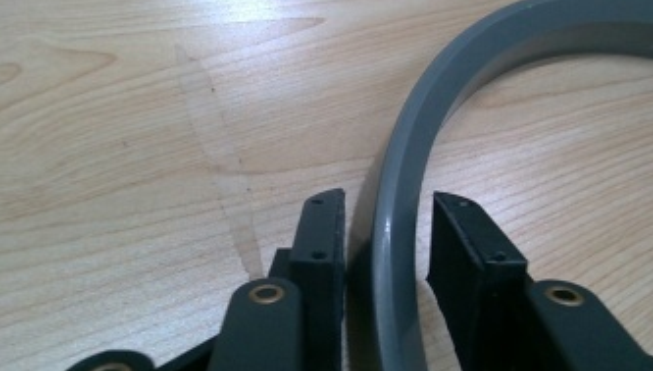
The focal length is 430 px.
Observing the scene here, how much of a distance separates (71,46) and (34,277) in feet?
0.25

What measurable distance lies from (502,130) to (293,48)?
0.08 metres

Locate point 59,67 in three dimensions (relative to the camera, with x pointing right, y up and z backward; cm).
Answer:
(-8.0, 3.5, -13.4)

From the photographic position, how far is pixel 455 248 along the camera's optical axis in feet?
0.26

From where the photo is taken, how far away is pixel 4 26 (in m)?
0.14

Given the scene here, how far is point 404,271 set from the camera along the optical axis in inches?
3.49

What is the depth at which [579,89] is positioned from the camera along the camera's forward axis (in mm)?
161

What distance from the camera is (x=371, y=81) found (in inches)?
5.83

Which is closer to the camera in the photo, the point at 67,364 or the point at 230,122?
the point at 67,364

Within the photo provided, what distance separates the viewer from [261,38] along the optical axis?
0.498 feet

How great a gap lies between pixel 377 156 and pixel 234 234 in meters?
0.05

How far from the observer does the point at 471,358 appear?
74mm

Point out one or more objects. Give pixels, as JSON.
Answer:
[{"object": "grey ring", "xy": [397, 252]}]

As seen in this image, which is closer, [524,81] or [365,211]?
[365,211]

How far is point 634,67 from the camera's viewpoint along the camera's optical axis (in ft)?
0.56

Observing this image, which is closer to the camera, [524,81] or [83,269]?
[83,269]

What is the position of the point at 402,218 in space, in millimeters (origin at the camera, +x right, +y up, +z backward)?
(17, -7, -93)

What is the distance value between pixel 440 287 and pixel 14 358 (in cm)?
9.3
